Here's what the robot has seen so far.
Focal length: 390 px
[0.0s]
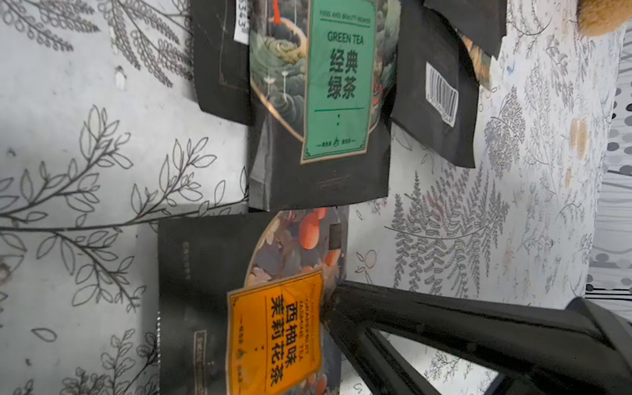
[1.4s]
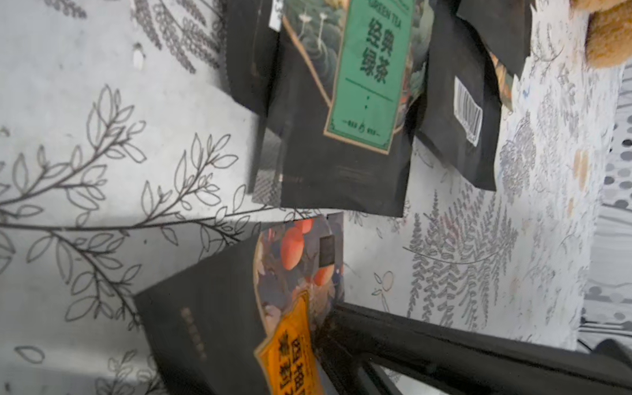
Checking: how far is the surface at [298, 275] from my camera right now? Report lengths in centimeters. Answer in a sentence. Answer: The depth of the surface at [298, 275] is 11.8 centimetres.
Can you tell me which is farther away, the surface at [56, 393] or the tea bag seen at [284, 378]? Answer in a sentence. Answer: Between the surface at [56, 393] and the tea bag seen at [284, 378], the one lying at greater depth is the tea bag seen at [284, 378].
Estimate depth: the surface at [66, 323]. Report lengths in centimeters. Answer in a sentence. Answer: The image puts the surface at [66, 323] at a depth of 6.8 centimetres.
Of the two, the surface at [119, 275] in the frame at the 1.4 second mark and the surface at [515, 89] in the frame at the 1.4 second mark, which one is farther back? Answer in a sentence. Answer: Of the surface at [119, 275] in the frame at the 1.4 second mark and the surface at [515, 89] in the frame at the 1.4 second mark, the camera is farther from the surface at [515, 89] in the frame at the 1.4 second mark.
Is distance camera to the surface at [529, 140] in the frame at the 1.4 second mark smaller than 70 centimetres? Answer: yes
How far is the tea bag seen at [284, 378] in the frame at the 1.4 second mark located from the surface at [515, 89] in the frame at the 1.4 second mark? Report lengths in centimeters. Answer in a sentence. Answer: The straight-line distance between the tea bag seen at [284, 378] in the frame at the 1.4 second mark and the surface at [515, 89] in the frame at the 1.4 second mark is 24.0 centimetres.
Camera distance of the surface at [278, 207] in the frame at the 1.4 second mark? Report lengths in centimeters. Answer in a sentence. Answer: Relative to the camera, the surface at [278, 207] in the frame at the 1.4 second mark sits at a depth of 11.2 centimetres.
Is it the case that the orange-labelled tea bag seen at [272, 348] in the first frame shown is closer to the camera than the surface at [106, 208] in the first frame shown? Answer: no
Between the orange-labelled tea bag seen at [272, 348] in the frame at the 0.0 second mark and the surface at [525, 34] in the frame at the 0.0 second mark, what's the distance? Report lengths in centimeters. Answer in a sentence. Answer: The orange-labelled tea bag seen at [272, 348] in the frame at the 0.0 second mark and the surface at [525, 34] in the frame at the 0.0 second mark sit about 29.3 centimetres from each other.
